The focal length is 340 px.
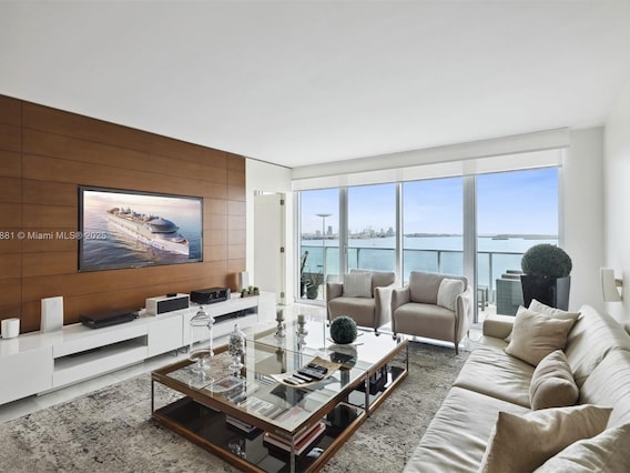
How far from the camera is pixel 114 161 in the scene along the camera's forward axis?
12.4ft

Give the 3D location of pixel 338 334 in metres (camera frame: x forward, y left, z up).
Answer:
(3.01, -0.21, -0.87)

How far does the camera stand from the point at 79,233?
3461 mm

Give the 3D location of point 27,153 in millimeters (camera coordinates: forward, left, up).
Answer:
(3120, 2619, 753)

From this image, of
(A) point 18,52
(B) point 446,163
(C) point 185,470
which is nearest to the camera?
(C) point 185,470

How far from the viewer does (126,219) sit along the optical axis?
12.6 ft

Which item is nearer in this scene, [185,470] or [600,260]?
[185,470]

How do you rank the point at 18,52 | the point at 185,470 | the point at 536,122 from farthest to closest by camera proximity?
the point at 536,122 > the point at 18,52 > the point at 185,470

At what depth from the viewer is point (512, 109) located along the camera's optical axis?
3346 mm

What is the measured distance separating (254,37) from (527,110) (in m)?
2.82

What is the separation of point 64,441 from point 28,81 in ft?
8.87

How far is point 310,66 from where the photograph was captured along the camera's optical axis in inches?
97.2

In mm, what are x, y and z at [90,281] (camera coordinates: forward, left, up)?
(3536, 2322, -464)

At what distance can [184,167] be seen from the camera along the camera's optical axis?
448cm

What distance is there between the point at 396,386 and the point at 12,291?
3454 millimetres

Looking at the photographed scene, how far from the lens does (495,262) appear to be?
4.67m

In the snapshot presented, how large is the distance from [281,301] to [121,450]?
4.21 m

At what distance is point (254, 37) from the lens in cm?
212

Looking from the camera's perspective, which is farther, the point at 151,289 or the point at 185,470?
the point at 151,289

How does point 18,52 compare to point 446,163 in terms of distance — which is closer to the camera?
point 18,52

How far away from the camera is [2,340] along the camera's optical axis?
9.35 feet

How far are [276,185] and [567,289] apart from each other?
172 inches

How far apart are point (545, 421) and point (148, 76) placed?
3187 millimetres
